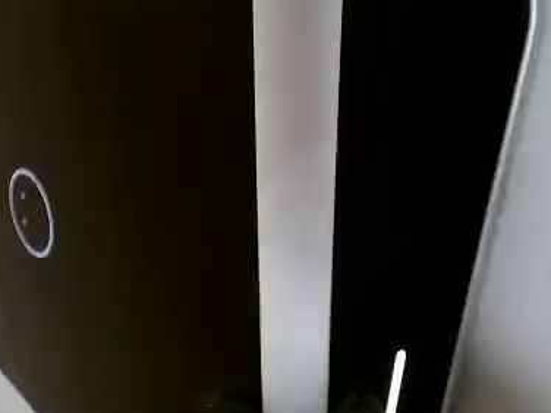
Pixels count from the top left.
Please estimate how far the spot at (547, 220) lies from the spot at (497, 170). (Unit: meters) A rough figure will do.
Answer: About 0.01 m, straight-line.
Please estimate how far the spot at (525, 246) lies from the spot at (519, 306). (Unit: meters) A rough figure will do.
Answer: About 0.01 m, straight-line.
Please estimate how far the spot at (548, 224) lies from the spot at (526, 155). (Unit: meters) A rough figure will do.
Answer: About 0.01 m, straight-line.
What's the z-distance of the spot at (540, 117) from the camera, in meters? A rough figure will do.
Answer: Somewhere near 0.08 m.
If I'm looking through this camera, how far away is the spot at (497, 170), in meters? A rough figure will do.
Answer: It's about 0.08 m away.
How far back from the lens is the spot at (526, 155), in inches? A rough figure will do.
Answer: Maybe 3 in.
